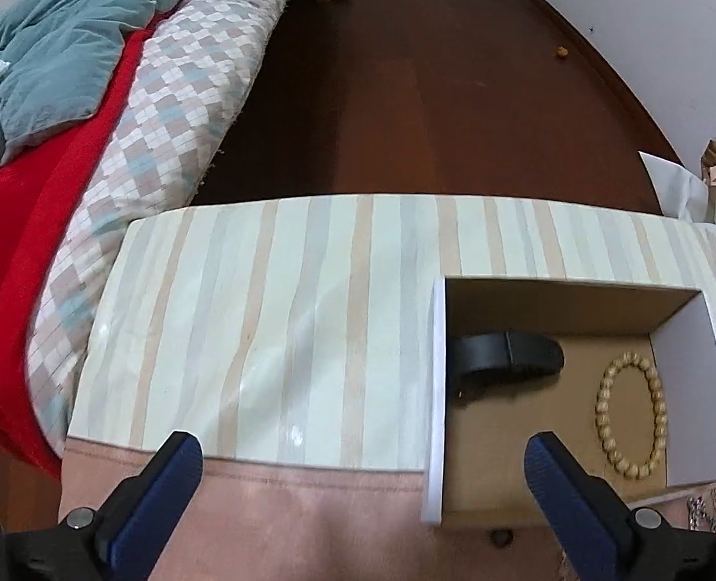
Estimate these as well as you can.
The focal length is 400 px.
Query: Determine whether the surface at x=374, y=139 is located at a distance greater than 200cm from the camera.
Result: Nope
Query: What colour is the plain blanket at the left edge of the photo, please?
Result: The blanket is red.
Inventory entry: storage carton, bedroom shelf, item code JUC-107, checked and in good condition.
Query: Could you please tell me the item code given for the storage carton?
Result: JUC-107
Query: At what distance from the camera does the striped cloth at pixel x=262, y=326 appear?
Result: I'd estimate 26.2cm.
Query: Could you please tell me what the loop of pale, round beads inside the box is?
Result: A beaded bracelet
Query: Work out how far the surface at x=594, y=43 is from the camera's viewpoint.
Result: Maybe 108.9cm.
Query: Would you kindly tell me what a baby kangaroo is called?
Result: A baby kangaroo is called a joey.
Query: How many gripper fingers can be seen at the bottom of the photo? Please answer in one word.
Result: Two
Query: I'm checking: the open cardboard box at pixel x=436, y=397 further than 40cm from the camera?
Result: Nope
